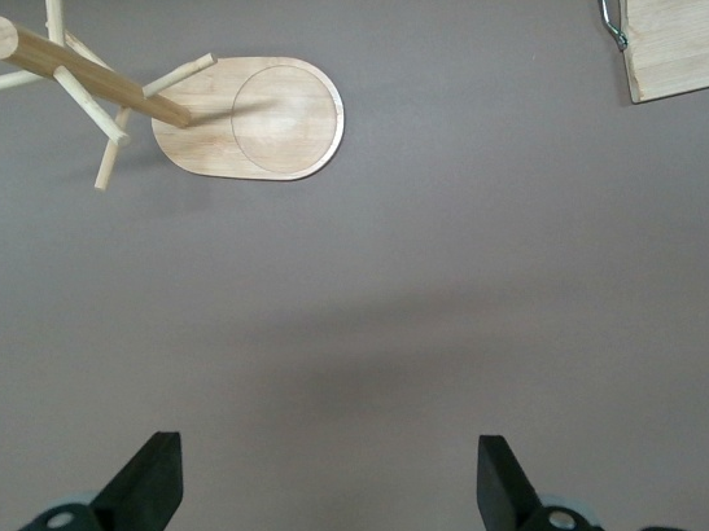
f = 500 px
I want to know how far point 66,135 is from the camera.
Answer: 22.8 in
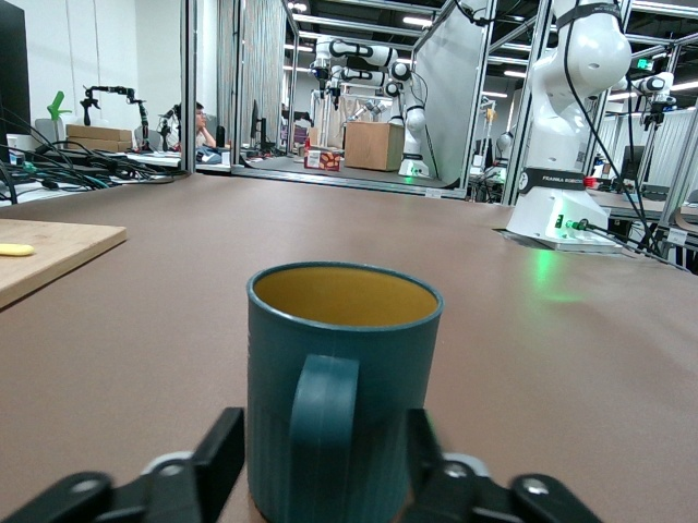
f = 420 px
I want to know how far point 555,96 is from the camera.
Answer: 32.7 in
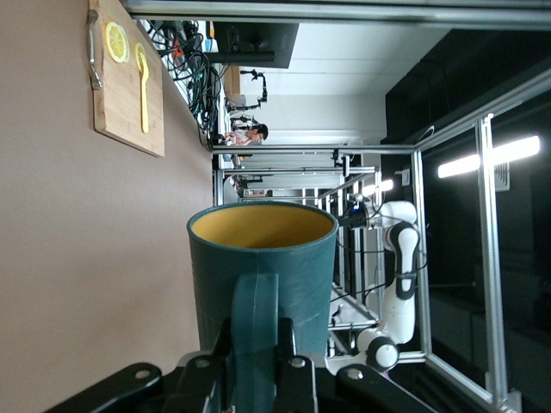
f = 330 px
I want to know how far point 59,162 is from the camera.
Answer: 16.3 in
